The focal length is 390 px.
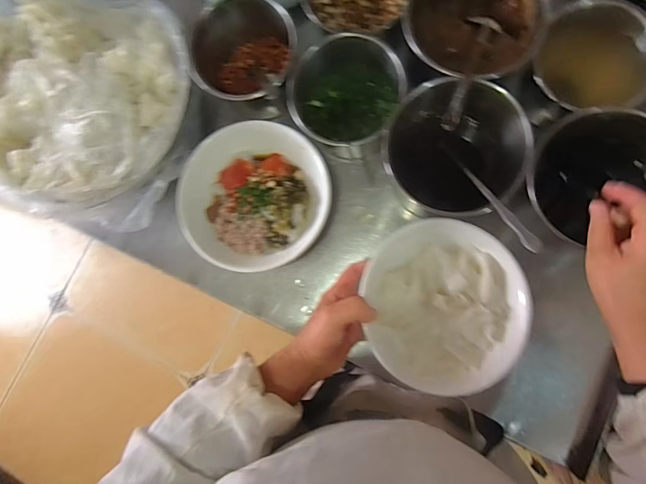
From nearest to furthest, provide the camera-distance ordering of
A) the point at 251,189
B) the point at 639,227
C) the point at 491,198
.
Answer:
the point at 639,227
the point at 491,198
the point at 251,189

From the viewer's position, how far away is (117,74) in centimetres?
49.8

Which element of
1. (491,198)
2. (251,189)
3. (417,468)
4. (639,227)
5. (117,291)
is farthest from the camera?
(117,291)

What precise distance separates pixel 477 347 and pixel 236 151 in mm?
387

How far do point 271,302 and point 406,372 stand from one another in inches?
8.85

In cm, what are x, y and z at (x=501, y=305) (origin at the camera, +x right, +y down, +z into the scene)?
(18.4, 6.5, 38.8)

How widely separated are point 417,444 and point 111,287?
56.02 inches

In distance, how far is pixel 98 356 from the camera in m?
1.510

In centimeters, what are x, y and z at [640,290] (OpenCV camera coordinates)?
(26.2, 4.0, 30.7)

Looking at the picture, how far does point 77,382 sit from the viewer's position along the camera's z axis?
151.4 centimetres

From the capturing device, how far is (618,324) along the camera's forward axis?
31.8 cm

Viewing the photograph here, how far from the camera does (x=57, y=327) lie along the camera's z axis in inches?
58.29

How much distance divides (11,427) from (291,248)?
159.1 centimetres

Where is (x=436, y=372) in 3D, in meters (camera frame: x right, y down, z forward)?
(0.112, 0.128, 0.376)

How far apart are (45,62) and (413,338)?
54.9cm

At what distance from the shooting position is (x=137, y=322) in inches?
58.01

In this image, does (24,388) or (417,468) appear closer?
(417,468)

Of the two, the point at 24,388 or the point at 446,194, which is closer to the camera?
the point at 446,194

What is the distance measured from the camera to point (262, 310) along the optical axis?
1.751 feet

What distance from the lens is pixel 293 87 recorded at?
0.466 metres

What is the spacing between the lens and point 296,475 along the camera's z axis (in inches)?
8.54

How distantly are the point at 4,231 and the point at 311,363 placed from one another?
1.738m

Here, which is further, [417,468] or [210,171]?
[210,171]
